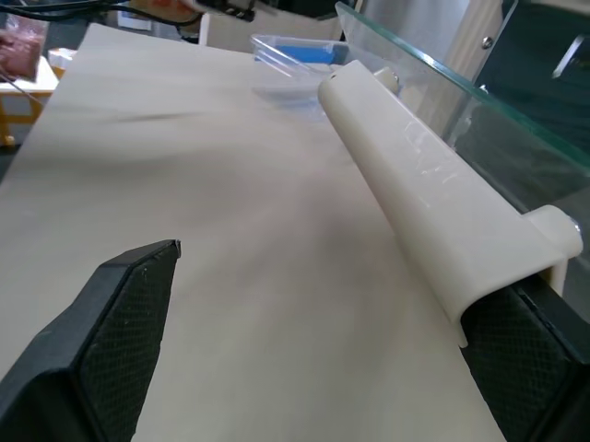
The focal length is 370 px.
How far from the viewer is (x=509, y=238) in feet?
0.236

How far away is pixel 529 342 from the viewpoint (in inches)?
2.46

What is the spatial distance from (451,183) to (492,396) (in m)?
0.046

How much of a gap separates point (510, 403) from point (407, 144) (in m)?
0.065

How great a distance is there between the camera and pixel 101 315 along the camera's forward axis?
0.062m

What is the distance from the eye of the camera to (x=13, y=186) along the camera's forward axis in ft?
0.851

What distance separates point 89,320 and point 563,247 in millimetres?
88

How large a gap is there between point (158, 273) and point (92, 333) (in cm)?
2.7

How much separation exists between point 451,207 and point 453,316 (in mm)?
24

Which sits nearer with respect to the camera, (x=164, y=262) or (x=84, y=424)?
(x=84, y=424)

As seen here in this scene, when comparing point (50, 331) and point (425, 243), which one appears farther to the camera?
point (425, 243)

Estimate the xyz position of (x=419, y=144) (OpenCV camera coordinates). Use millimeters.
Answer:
(35, -20, 97)

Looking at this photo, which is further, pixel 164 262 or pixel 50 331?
pixel 164 262

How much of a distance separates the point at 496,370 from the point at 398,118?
7.3 centimetres

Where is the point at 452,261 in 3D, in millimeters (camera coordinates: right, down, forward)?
(34, 8, 76)

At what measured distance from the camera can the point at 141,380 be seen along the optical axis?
74 mm

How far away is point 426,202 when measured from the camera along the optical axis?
0.086 meters

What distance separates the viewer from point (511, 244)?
71mm

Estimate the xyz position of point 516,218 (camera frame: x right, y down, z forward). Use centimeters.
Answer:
(4.6, 0.0, 7.3)

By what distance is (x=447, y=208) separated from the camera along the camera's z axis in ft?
0.269

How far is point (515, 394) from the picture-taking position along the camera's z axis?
2.58 inches
